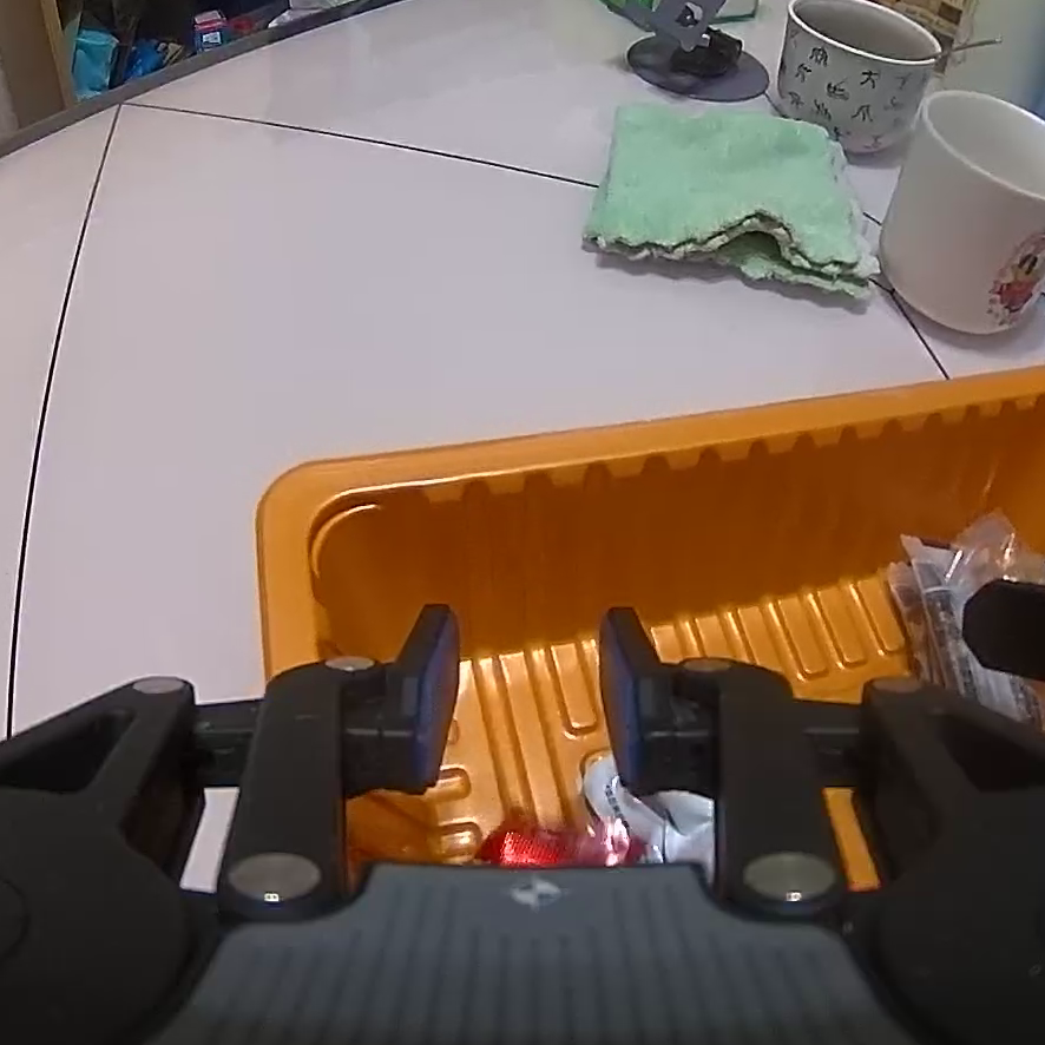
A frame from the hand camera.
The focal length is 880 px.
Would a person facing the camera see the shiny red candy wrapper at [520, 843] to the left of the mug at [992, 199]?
no

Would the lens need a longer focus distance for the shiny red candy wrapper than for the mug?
no

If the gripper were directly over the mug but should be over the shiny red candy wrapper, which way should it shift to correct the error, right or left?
left

